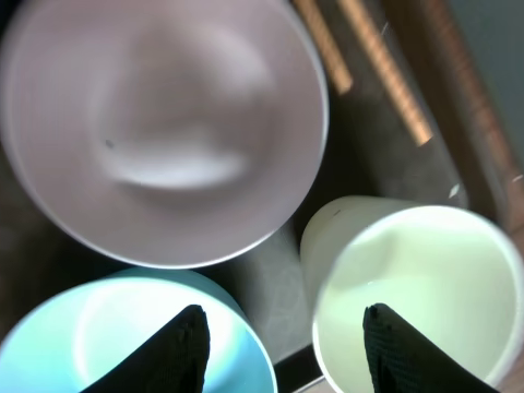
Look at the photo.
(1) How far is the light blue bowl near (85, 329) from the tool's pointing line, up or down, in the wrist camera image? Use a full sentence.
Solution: In the eye-in-hand camera, the up/down gap between the gripper's aim and the light blue bowl near (85, 329) is 0.076 metres down.
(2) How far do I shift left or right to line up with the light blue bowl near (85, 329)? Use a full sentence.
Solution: The horizontal offset in the image from the tool tip to the light blue bowl near (85, 329) is 0.106 metres to the left.
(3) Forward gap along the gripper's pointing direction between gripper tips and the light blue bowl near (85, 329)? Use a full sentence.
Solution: Along where the gripper points, the separation between its tips and the light blue bowl near (85, 329) is 0.069 metres.
